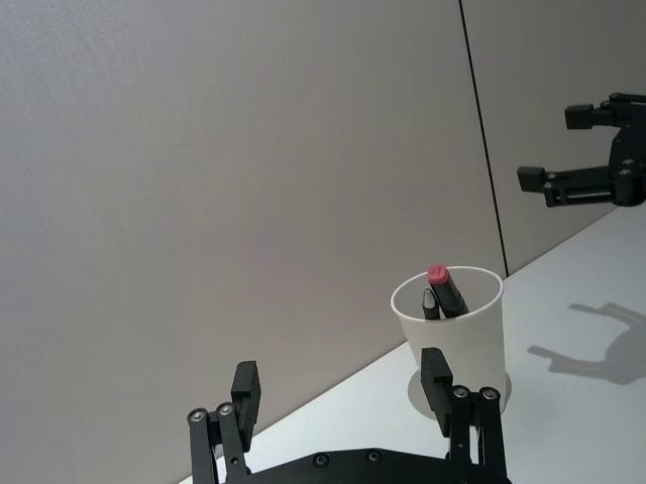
Measured from the camera, the surface at x=598, y=359 is 14.3 inches away.
Measured from the camera, the surface at x=18, y=79 is 11.1 inches away.
Measured from the camera, the surface at x=89, y=447 is 13.3 inches away.
Measured from the camera, the surface at x=121, y=15 is 12.0 inches away.
Measured from the camera, the surface at x=488, y=263 is 20.6 inches away.
